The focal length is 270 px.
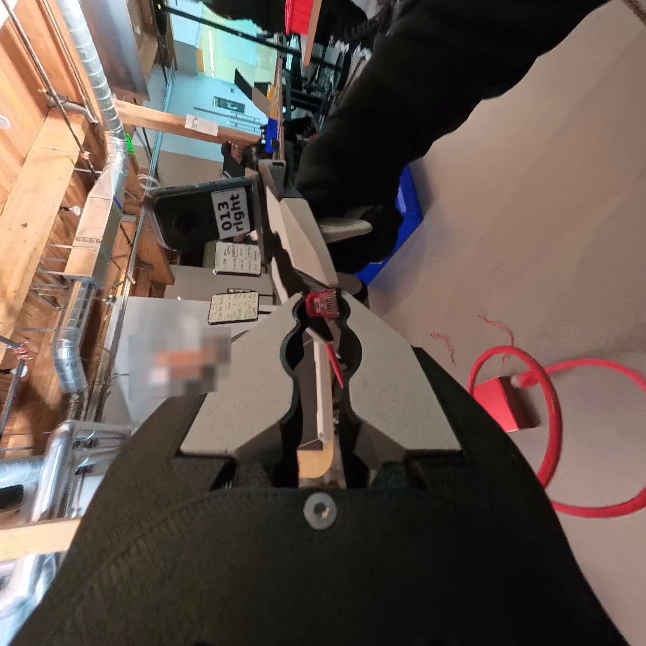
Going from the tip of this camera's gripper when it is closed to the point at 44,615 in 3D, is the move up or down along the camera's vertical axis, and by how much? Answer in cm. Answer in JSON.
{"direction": "down", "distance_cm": 6.0}

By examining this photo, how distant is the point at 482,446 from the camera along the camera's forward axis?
0.209 feet

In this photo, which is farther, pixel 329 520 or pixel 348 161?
pixel 348 161

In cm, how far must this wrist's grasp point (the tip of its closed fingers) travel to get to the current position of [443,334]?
37.9

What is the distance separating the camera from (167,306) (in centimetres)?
476.0

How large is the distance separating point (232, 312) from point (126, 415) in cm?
351.9

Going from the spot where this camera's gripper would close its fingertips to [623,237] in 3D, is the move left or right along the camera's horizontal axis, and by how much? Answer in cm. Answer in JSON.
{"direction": "right", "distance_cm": 27.7}

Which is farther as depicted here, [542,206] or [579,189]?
[542,206]

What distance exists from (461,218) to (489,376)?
0.252 metres

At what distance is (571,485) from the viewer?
28.1 cm

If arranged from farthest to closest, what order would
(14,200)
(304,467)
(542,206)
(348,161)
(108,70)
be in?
(108,70)
(14,200)
(304,467)
(542,206)
(348,161)

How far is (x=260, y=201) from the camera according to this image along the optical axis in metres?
0.200

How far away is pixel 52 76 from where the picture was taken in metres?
3.217

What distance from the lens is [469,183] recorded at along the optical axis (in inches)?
16.74

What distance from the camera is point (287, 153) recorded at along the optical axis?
2769 mm

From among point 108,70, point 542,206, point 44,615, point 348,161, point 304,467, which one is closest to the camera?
point 44,615

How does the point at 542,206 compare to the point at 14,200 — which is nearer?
the point at 542,206

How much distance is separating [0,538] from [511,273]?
11.155 ft

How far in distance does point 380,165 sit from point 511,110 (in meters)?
0.301

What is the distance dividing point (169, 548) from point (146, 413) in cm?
501.9

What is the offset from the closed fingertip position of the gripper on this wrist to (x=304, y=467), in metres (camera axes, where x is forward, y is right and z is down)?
(0.386, -0.037, 0.302)

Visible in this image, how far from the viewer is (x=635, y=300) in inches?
9.46

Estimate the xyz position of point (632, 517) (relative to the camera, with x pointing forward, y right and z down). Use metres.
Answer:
(0.237, 0.270, 0.170)

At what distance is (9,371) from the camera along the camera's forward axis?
2869 mm

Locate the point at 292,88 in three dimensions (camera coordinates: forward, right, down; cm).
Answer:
(360.6, -40.5, -311.4)

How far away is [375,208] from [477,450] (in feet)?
0.601

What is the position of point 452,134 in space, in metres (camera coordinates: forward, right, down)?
(0.469, 0.223, -0.326)
